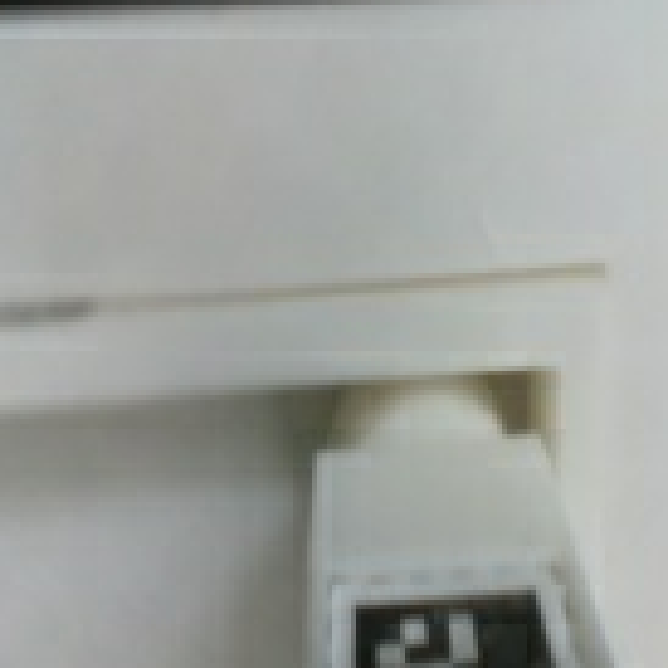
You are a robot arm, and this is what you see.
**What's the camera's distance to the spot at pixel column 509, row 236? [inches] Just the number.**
4.0

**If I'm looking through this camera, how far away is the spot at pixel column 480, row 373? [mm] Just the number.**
110

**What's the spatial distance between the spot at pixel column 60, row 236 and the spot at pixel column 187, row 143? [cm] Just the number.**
1.8

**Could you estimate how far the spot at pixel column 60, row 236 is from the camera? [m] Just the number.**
0.105

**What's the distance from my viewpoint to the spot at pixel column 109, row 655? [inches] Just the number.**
5.6

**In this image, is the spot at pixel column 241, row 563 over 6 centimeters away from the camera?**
Yes.

